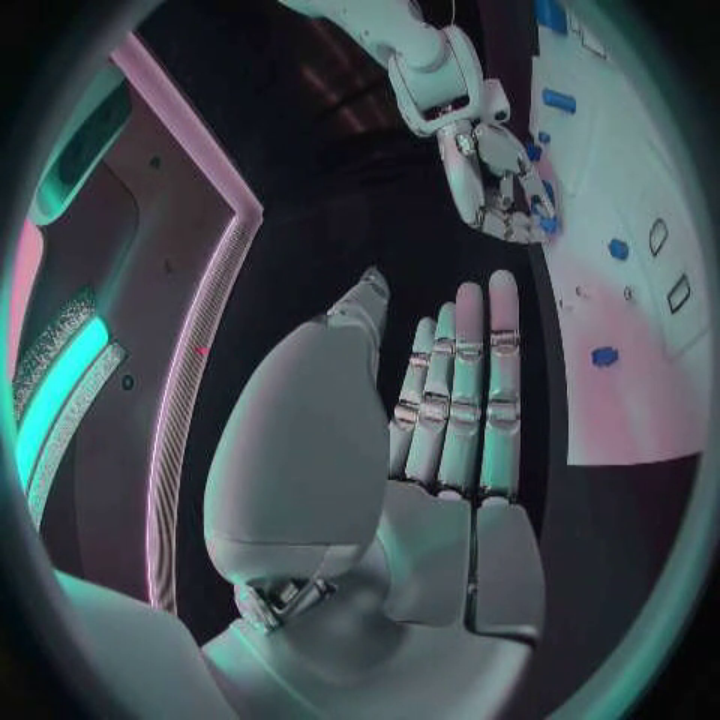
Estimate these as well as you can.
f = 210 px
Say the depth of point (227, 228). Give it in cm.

around 128 cm

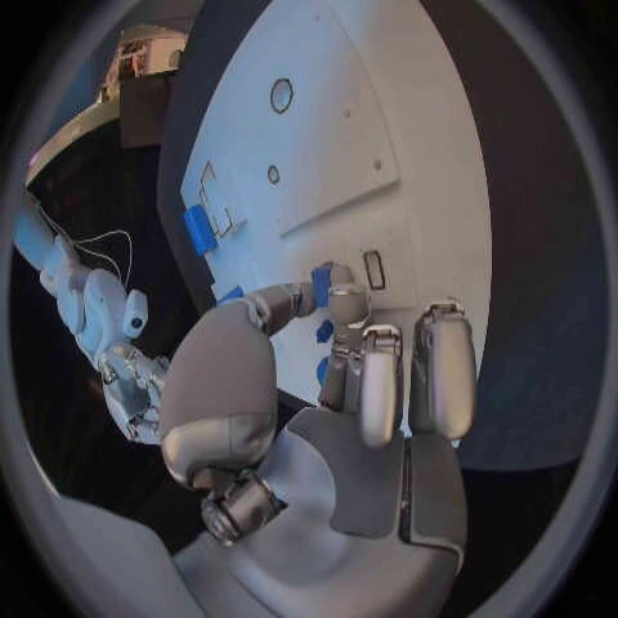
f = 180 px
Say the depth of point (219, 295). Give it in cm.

around 31 cm

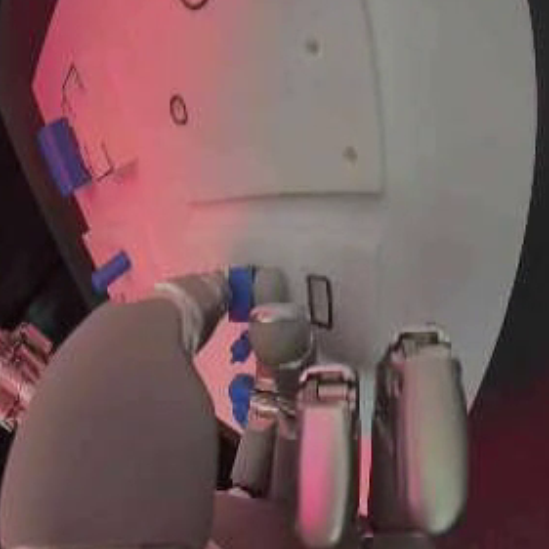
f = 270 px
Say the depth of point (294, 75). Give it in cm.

around 9 cm

